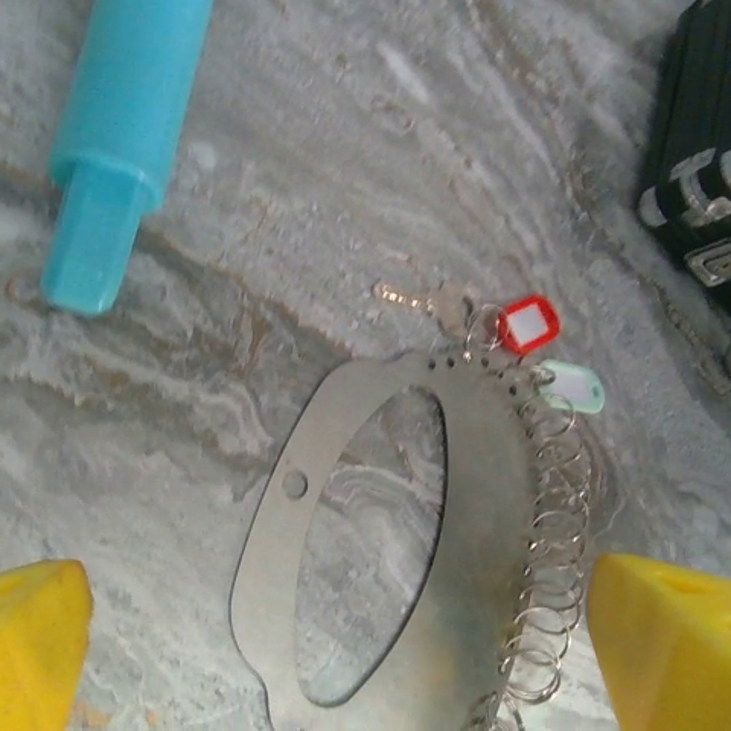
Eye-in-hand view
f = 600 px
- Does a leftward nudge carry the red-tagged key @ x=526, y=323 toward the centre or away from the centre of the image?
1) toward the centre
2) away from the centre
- 1
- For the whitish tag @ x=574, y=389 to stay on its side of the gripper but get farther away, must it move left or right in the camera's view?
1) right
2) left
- 1
